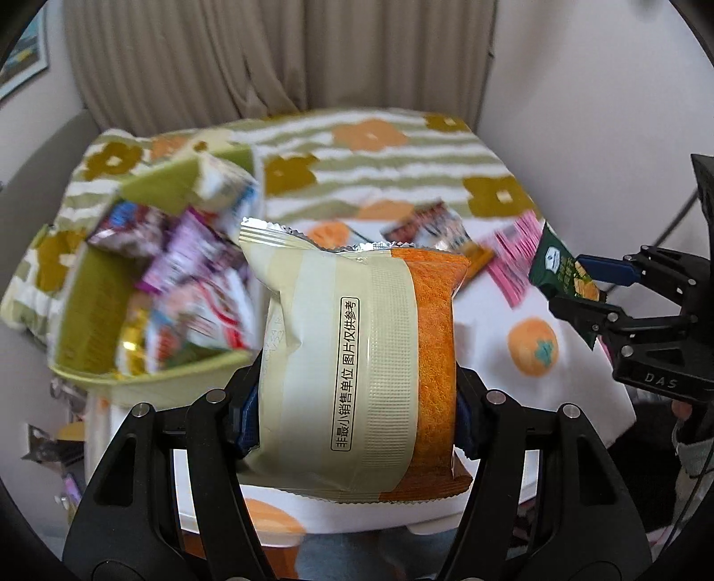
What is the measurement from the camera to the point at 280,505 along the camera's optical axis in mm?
180

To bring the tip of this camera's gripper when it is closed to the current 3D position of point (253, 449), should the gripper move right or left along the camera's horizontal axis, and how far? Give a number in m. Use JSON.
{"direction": "left", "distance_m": 0.029}

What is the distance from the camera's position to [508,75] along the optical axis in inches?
32.29

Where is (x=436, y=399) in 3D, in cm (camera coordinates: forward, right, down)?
(7.2, 2.3, 3.6)

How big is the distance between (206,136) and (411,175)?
819 mm

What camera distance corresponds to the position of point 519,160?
934mm

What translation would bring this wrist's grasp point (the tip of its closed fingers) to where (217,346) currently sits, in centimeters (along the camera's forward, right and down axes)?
(8.5, -12.1, 2.7)

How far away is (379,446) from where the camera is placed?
0.064 meters

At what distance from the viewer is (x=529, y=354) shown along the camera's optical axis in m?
0.278

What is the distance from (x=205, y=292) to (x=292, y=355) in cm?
19.5

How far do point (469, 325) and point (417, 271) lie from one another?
0.819ft

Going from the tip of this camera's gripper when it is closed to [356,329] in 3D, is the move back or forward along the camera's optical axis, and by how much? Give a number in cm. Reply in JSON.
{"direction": "back", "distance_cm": 5.5}

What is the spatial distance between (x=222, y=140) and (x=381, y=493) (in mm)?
1146

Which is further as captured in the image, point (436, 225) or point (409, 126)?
point (409, 126)

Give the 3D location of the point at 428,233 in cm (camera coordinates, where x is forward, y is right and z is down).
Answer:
(31.2, 8.4, -4.9)

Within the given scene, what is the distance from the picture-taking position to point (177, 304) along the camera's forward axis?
0.672ft

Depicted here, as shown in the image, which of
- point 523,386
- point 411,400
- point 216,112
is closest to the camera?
point 411,400

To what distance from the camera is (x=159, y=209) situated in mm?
337

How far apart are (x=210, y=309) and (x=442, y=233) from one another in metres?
0.256

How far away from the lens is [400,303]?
82mm

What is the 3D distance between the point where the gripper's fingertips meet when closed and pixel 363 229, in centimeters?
28.9

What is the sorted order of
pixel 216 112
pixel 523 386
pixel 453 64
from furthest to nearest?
pixel 216 112, pixel 453 64, pixel 523 386

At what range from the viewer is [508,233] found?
32.4 cm

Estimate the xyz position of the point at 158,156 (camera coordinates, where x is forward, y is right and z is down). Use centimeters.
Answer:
(85.6, -83.2, -49.9)

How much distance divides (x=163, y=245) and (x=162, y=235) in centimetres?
2.0

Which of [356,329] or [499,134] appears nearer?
[356,329]

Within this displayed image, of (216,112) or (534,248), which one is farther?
(216,112)
